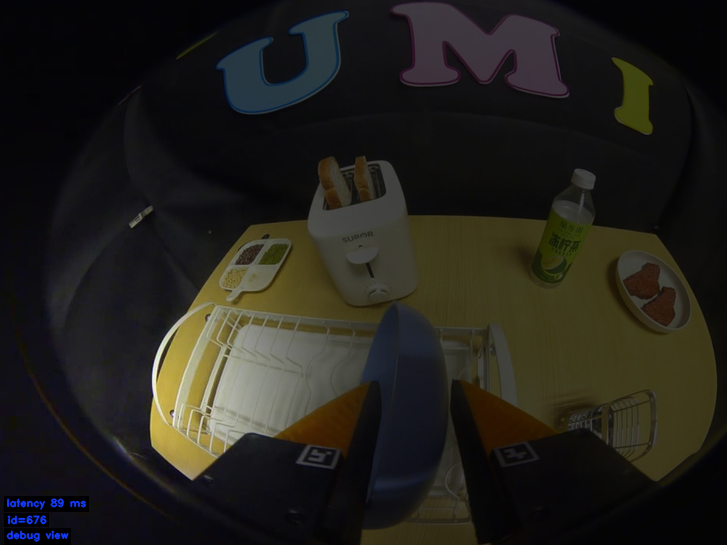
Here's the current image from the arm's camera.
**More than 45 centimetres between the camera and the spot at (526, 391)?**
No

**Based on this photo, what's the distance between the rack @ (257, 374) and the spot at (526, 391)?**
Roughly 36.5 centimetres

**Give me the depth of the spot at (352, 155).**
Roughly 49.8 centimetres

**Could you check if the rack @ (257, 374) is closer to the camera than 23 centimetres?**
No

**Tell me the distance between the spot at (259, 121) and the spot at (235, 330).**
Roughly 50.2 centimetres

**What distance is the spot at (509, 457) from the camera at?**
Roughly 4.9 centimetres

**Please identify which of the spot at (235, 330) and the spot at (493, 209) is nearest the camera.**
The spot at (235, 330)

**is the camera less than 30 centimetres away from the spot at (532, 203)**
No

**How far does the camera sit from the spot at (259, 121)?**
Roughly 44.3 centimetres

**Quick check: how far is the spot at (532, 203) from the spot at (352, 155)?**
Roughly 43.5 centimetres

